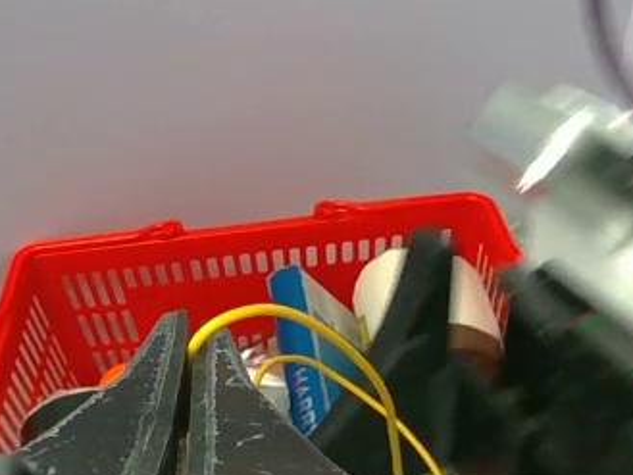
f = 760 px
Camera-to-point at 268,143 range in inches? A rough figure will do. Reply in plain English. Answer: The point at 268,143 appears at a camera distance of 30 inches.
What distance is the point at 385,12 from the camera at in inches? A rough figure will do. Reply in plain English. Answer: The distance from the camera to the point at 385,12 comes out to 30 inches.
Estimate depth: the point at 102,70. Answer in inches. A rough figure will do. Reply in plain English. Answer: The distance between the lens and the point at 102,70 is 25 inches.
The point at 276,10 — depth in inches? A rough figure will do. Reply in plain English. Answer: From the viewpoint of this photo, the point at 276,10 is 28 inches away.
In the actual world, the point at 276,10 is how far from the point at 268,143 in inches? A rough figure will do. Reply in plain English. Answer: Measured in 3D, the distance from the point at 276,10 to the point at 268,143 is 5 inches.
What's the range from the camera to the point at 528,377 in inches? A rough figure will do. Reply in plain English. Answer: From the lens, the point at 528,377 is about 10 inches away.
